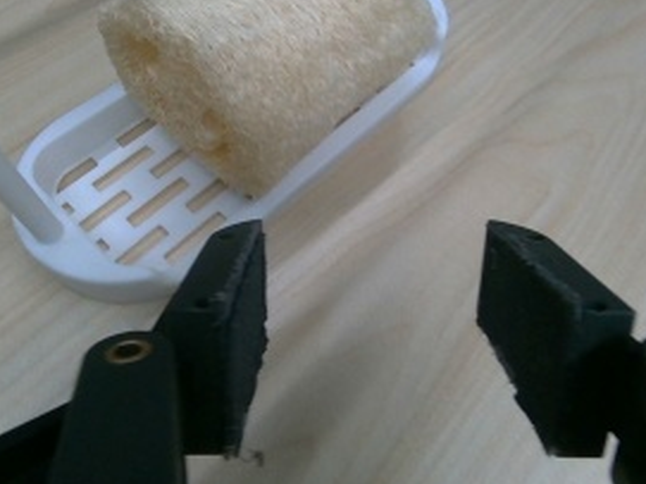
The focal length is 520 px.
### Give the pixel coordinates of the white slotted dish.
(110,199)

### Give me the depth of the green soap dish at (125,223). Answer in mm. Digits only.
Not in this picture.

### Estimate the distance that separates pixel (289,110) and the beige loofah roll at (265,56). Answer in mm. Digits only.
15

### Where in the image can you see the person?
Not in frame.

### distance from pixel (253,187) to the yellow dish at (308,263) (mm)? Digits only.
Not visible.

